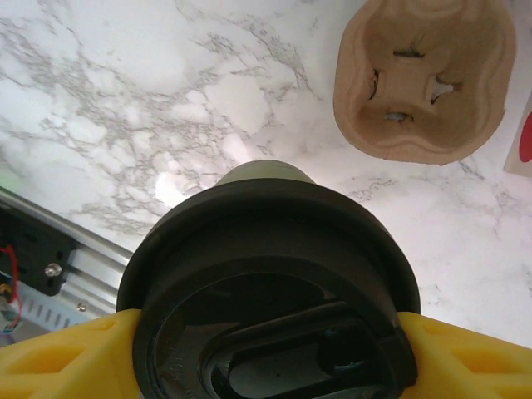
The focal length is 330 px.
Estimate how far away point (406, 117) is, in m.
0.250
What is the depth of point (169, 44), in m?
0.279
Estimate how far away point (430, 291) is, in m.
0.296
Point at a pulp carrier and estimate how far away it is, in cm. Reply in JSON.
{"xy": [424, 74], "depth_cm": 24.2}
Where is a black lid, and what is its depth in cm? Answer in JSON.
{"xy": [266, 258], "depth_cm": 6.9}
